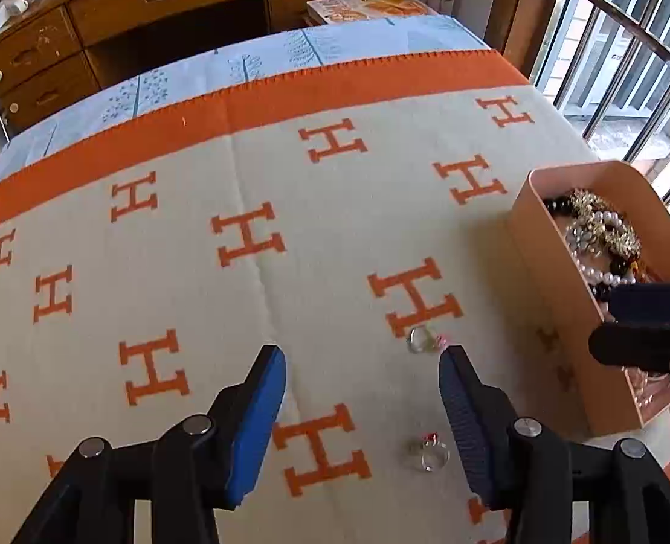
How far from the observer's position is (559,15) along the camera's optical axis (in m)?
0.578

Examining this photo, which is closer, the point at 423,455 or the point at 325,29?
the point at 423,455

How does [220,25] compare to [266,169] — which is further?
[220,25]

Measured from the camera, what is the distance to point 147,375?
0.685 feet

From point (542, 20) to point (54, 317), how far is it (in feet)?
3.254

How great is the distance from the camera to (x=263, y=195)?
0.879ft

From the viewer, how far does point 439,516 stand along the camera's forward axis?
0.545ft

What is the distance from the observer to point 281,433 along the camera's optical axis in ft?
0.632

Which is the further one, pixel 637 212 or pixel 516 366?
pixel 637 212

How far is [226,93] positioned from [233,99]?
16 mm

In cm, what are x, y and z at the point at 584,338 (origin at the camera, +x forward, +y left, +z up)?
(18.2, -14.7, -4.1)

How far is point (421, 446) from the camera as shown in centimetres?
18.6

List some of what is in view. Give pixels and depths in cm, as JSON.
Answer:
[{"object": "pink tray", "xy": [546, 275], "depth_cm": 21.2}, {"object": "red stone", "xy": [428, 450], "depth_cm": 18.4}, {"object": "pink stone", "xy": [425, 340], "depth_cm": 21.4}]

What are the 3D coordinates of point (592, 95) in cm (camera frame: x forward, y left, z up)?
(100.1, -93.0, 64.3)

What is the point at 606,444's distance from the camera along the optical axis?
0.563 ft

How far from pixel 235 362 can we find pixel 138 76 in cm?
38.6

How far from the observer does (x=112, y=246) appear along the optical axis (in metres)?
0.253

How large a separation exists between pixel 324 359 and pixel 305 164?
152 mm
